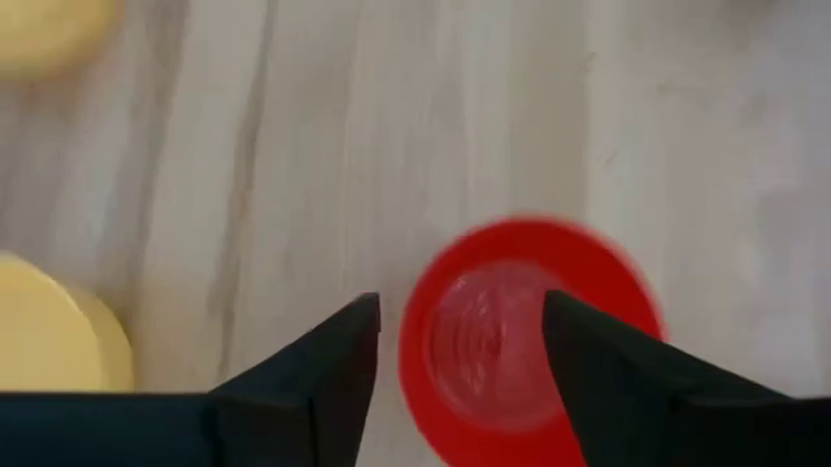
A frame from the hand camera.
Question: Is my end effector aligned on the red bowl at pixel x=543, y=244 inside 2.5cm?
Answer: no

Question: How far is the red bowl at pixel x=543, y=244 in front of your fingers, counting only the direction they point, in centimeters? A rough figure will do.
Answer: 10cm

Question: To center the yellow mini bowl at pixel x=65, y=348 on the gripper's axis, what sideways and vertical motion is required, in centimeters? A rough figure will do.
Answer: 18cm left and 6cm down

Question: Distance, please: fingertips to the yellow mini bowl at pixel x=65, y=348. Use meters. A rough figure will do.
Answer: 0.20m

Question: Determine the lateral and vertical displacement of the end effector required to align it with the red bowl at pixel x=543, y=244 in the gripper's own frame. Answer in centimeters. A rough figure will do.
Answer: 5cm right and 2cm down

